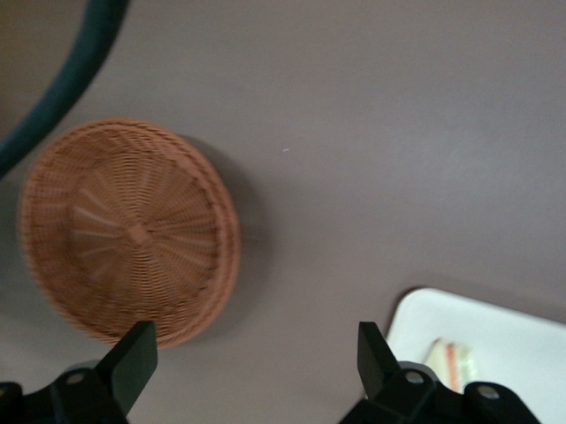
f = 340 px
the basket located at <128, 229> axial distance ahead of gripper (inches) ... 11.9
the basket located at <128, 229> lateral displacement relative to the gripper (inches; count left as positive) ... 7.8
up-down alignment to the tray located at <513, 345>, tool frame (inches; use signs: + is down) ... 6.0
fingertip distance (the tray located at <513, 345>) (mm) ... 415
